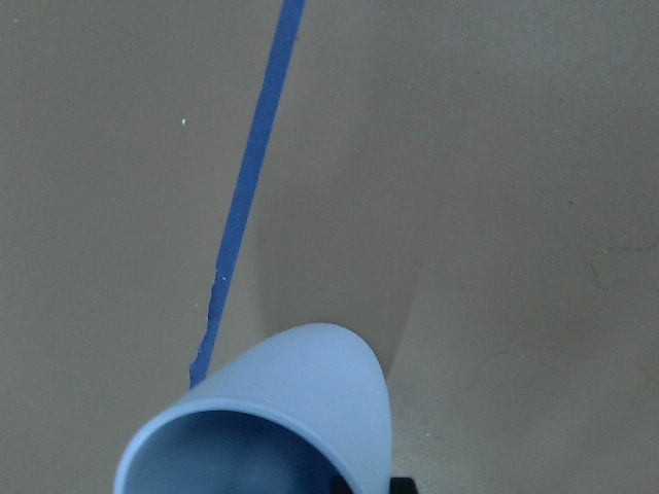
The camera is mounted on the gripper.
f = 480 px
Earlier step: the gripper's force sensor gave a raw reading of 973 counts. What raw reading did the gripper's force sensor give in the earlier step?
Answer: 973 counts
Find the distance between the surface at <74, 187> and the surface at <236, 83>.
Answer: 0.104 meters.
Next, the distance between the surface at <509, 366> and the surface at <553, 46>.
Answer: 0.137 meters.
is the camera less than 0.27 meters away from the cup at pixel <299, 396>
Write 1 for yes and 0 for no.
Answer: 1
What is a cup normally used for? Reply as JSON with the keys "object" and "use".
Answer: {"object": "cup", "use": "holding drinks"}
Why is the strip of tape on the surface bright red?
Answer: The strip of tape is blue, not red.
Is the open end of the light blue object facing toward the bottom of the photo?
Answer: Yes, its open end faces toward the bottom of the photo.
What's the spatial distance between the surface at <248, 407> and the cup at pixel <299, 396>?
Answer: 0.017 meters.
